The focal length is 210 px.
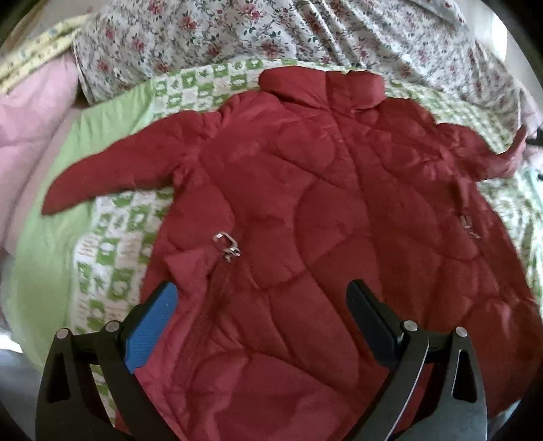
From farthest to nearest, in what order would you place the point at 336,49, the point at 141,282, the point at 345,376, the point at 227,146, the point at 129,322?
the point at 336,49
the point at 227,146
the point at 141,282
the point at 345,376
the point at 129,322

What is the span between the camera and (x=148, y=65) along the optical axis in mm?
369

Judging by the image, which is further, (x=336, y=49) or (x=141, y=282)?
(x=336, y=49)

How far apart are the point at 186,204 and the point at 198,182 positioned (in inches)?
1.33

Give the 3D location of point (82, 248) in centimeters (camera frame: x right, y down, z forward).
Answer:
(-26.8, 3.9, 22.6)

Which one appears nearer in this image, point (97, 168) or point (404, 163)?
point (404, 163)

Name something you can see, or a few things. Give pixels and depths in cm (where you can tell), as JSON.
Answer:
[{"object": "green-and-white checked quilt", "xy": [112, 258], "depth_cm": 22.5}, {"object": "red quilted jacket", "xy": [322, 217], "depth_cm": 20.1}, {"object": "green sheet", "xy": [41, 265]}, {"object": "floral blanket", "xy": [272, 37]}]

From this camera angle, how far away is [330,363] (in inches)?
5.44

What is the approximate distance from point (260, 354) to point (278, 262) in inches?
3.29

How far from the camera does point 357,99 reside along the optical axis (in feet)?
1.035

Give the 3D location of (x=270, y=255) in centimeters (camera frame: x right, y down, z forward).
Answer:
(0.8, 3.1, 18.7)

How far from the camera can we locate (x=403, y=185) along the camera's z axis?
0.220 metres

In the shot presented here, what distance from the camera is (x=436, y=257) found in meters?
0.164

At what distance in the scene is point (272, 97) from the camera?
12.75 inches

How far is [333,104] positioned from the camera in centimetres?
32.5

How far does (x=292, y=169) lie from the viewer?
23.1 cm

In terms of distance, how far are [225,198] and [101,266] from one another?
0.199 meters

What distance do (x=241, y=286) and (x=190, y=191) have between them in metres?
0.128
